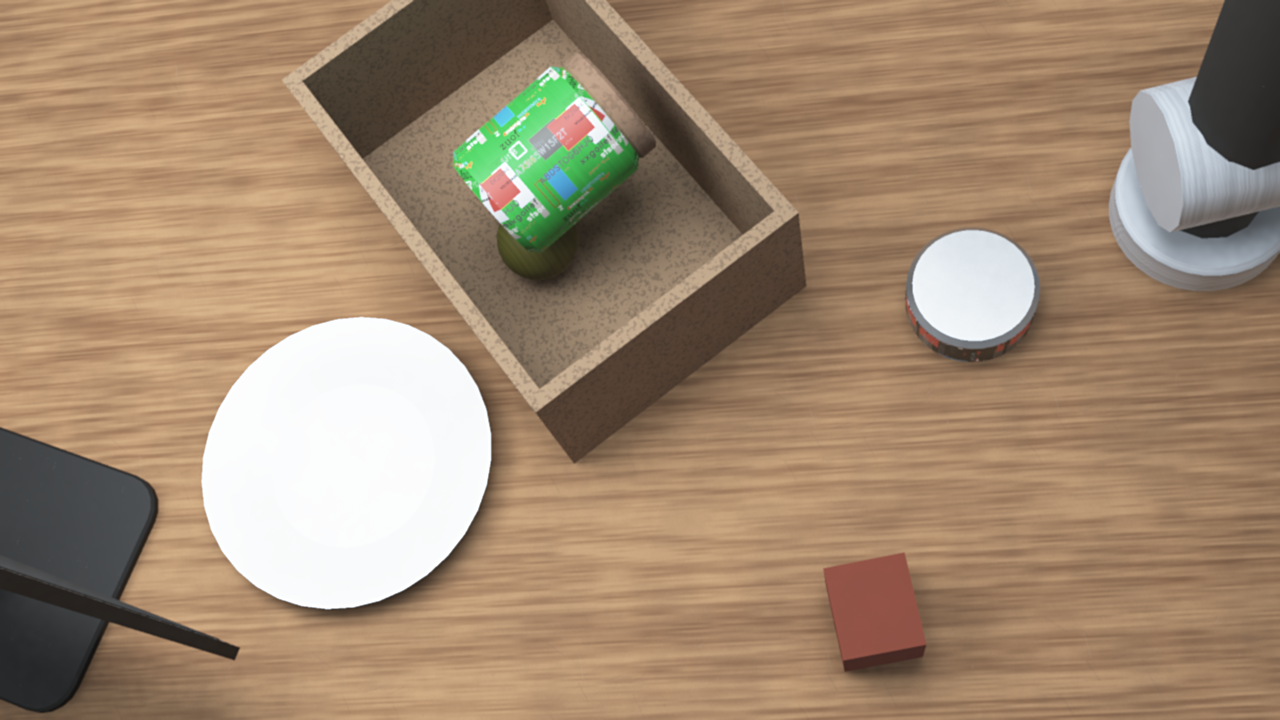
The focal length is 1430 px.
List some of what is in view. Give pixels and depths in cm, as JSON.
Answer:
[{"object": "block", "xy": [875, 612], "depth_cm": 84.5}, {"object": "can", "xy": [971, 294], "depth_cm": 92.2}]

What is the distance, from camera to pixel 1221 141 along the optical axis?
807mm

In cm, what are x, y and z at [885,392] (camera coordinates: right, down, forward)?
(16.3, 2.2, 94.6)

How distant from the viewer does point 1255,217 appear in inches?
35.85

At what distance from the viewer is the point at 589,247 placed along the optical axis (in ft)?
3.31

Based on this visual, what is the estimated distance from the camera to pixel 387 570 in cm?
94.3

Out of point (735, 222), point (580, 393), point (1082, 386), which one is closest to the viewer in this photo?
point (580, 393)

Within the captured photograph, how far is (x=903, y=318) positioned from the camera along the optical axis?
0.96 m

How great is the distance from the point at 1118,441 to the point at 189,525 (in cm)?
62.6

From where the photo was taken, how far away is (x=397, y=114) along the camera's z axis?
41.16 inches

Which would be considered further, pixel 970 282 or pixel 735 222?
pixel 735 222

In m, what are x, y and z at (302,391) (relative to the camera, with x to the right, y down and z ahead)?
(-0.237, 0.022, 1.002)

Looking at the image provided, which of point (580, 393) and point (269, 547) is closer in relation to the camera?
point (580, 393)

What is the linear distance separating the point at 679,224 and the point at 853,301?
13.4 centimetres

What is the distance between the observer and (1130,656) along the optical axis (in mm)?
869

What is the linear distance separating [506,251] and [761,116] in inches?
8.37

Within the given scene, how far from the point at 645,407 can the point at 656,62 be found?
228mm

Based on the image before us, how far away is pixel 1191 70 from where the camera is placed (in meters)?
0.99
